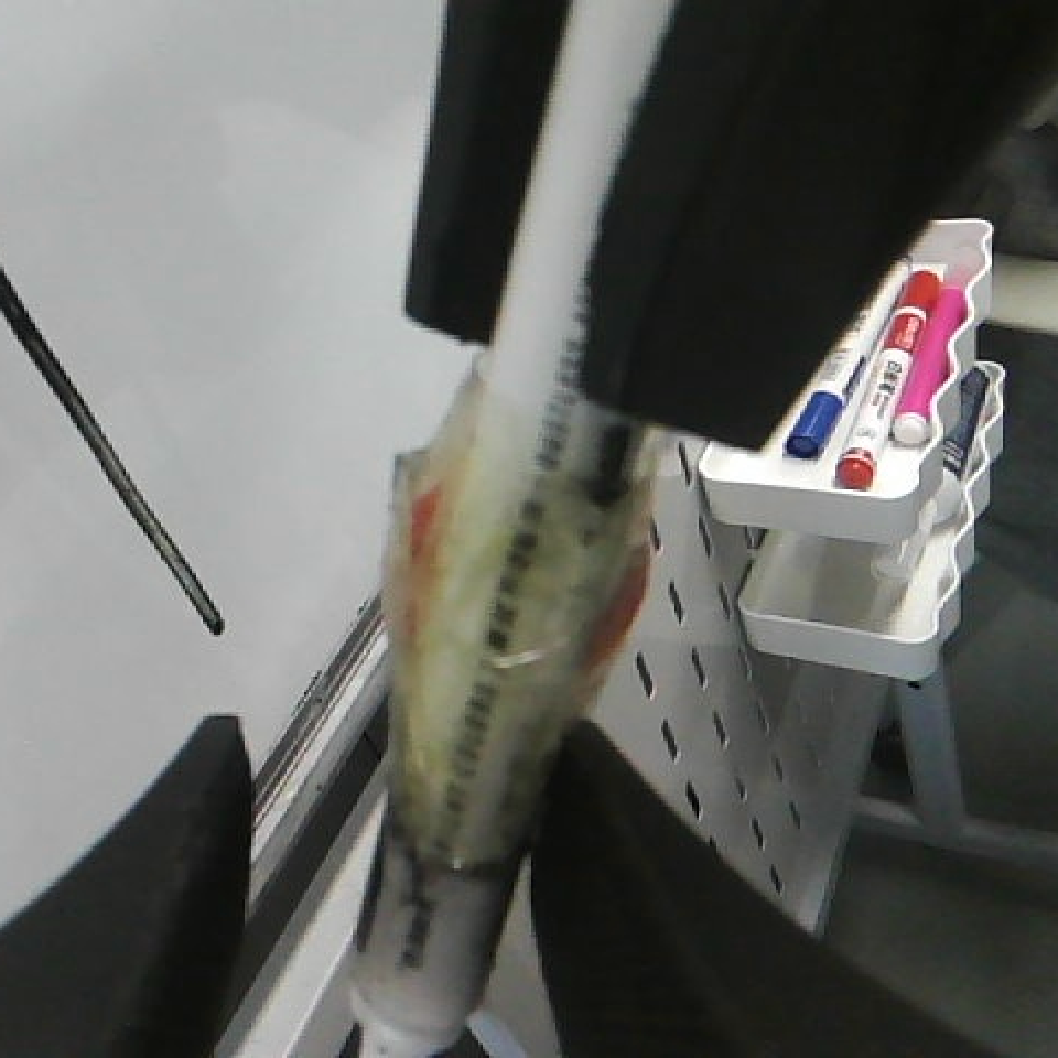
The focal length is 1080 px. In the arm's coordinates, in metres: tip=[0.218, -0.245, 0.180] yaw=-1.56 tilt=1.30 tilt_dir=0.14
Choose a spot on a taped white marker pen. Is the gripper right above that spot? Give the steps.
Taped white marker pen: pixel (497, 664)
Going straight down, the gripper lands at: (392, 794)
Gap right in the picture ≈ 0.018 m
Gap up in the picture ≈ -0.004 m
Picture right, in the arm's axes = (cos(yaw), sin(yaw)) = (cos(-1.56), sin(-1.56)) = (0.011, -1.000)
Picture up, in the arm's axes = (-sin(yaw), cos(yaw)) = (1.000, 0.011)
Move = gap right × picture right + gap up × picture up = 0.018 × (0.011, -1.000) + (-0.004) × (1.000, 0.011) = (-0.004, -0.018) m
New position = tip + move = (0.218, -0.245) + (-0.004, -0.018) = (0.214, -0.263) m
Length of the move = √((-0.004)² + (-0.018)²) = 0.018 m
Lined up (within 0.02 m)? 0.018 < 0.02, so yes
